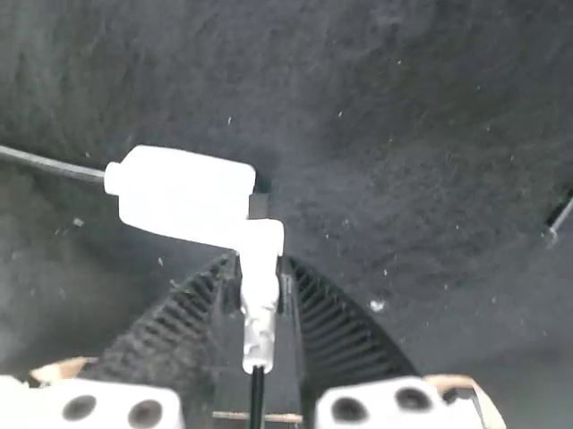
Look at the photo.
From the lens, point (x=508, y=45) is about 13.8 cm away.
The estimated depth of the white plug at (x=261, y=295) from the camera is 12.1 cm.
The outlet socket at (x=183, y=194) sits 15.1 cm from the camera.
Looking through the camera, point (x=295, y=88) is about 14.6 cm away.
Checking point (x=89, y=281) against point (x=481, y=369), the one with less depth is point (x=89, y=281).
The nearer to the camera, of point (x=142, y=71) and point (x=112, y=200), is point (x=142, y=71).
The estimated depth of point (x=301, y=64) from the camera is 14.1 cm.
